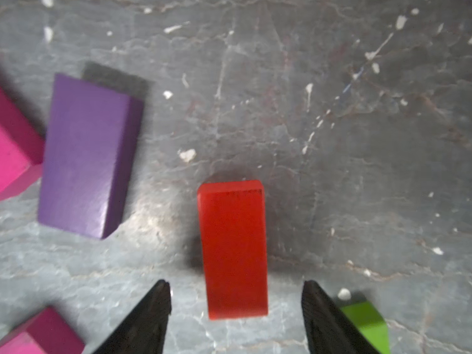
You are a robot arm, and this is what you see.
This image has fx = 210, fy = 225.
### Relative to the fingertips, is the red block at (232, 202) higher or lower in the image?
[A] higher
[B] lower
[A]

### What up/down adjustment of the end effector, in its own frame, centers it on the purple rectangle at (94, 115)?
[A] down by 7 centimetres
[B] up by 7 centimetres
[B]

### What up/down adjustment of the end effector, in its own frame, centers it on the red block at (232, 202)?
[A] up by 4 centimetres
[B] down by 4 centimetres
[A]

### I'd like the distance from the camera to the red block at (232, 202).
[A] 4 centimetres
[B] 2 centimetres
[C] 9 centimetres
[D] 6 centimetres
[C]

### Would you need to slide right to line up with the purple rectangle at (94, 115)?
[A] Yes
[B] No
[B]

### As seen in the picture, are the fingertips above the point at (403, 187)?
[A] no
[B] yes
[A]

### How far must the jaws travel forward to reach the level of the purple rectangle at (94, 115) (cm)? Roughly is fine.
2 centimetres.

